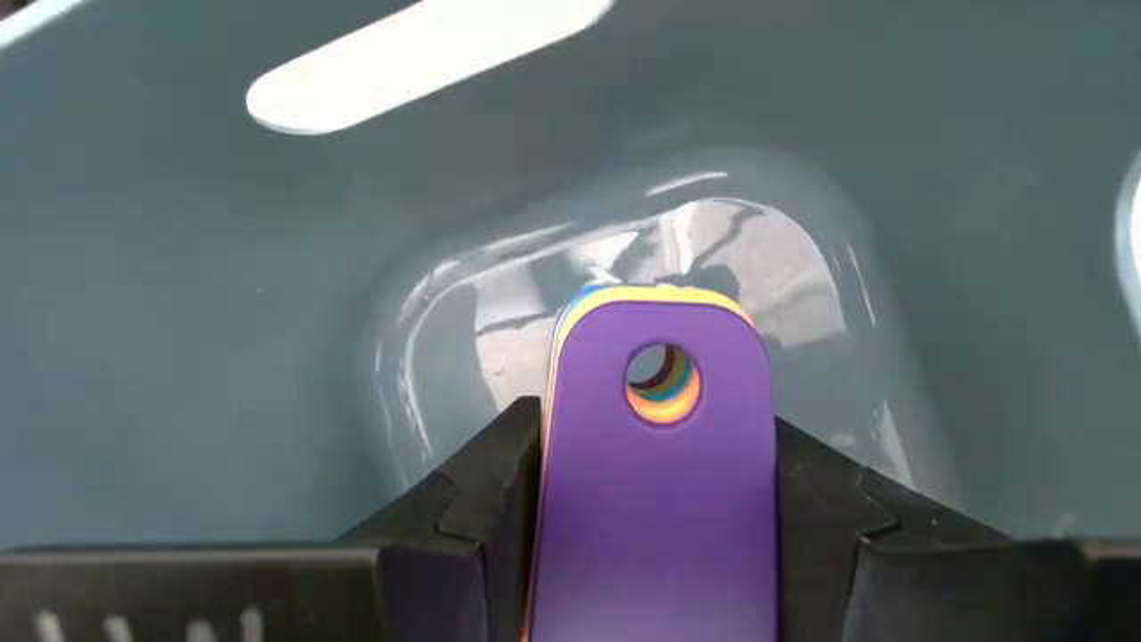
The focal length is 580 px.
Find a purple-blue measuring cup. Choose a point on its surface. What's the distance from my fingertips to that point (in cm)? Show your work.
Where the fingertips would meet: pixel (628, 427), depth ~ 11.0 cm
Purple-blue measuring cup: pixel (660, 509), depth ~ 8.0 cm
Ahead = object depth - fingertip depth = 8.0 - 11.0 = -3.0 cm
Right of the fingertips ~ 0.2 cm
Down from the fingertips ~ 0.6 cm
Total distance = sqrt(ahead**2 + right**2 + down**2) = sqrt((-3.0)**2 + 0.2**2 + 0.6**2) = 3.1 cm
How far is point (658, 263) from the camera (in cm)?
16.8
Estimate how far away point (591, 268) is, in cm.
17.2
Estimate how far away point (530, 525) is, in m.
0.086
